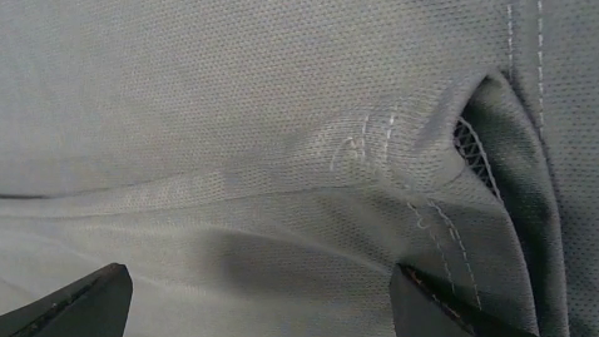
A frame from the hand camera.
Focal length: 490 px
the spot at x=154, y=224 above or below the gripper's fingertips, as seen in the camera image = Above.
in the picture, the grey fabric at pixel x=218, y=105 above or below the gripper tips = Above.
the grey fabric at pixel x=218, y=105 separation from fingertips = 5.5 cm.
